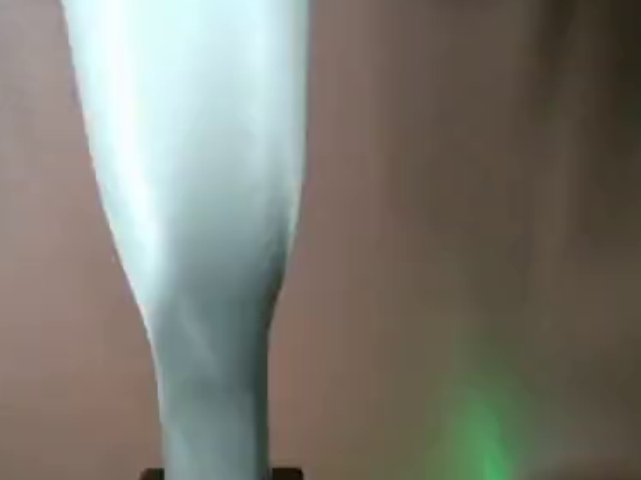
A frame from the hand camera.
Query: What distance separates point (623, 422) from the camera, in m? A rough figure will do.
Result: 0.39 m
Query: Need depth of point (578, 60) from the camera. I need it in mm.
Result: 250 mm
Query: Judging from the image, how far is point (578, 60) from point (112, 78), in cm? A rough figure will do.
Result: 19 cm
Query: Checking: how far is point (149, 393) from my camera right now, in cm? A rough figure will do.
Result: 39 cm
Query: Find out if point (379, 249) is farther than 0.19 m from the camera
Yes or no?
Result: Yes
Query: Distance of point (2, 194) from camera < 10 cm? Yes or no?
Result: No
